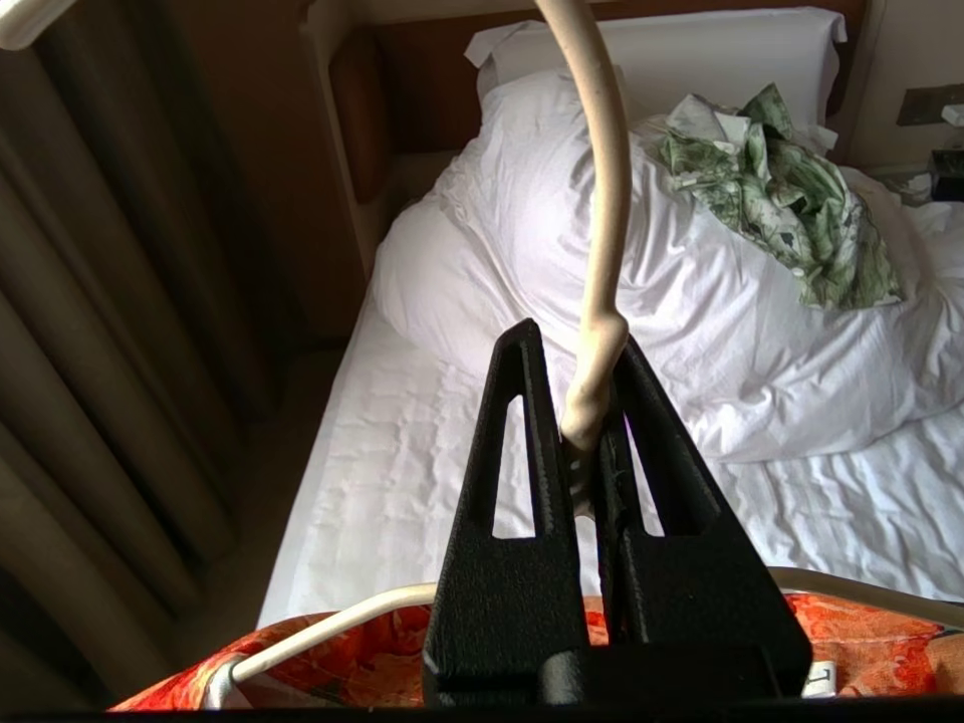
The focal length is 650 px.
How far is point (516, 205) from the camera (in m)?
1.019
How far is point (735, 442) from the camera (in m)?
0.950
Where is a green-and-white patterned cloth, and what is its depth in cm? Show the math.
Position in the image: (769, 187)
Opposite edges: (744, 236), (836, 165)
Span in the image = √((836 - 744)² + (236 - 165)²) = 116 px
True span ≈ 16.8 cm
Depth = focal length × true span / span in the image = 650 × 16.8 / 116 = 94.1 cm
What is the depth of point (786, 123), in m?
1.071
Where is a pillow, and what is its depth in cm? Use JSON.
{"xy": [796, 380], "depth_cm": 92.0}
